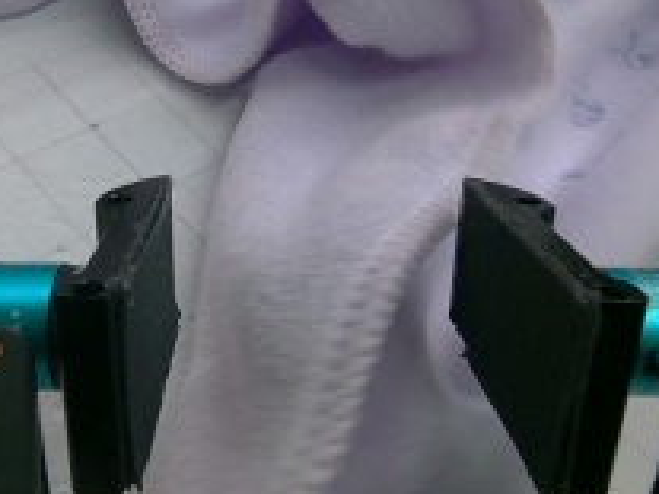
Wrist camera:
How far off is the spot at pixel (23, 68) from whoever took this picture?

~155 mm.

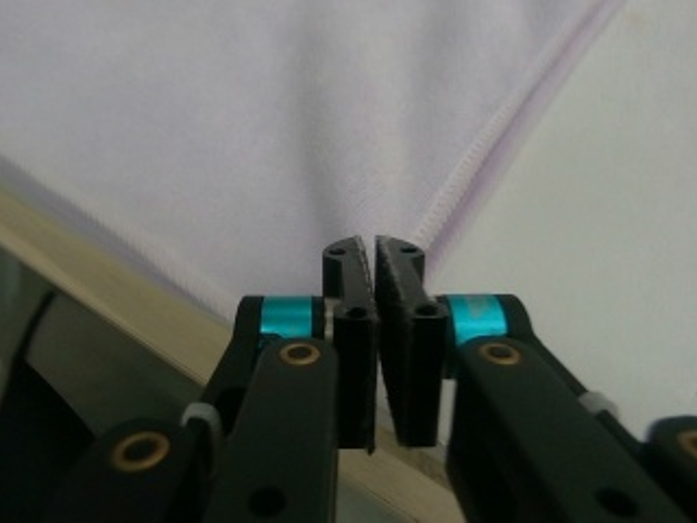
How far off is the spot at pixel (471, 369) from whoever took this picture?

~66 mm.

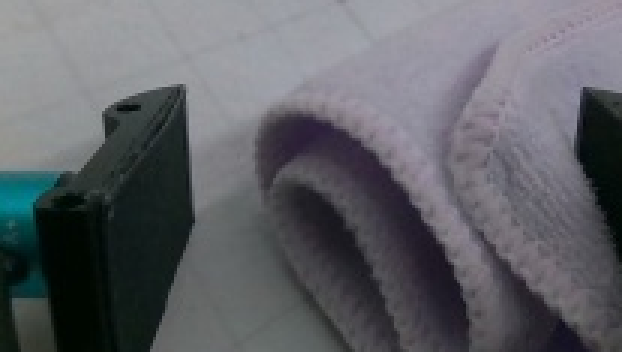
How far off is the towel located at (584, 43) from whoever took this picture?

~163 mm.

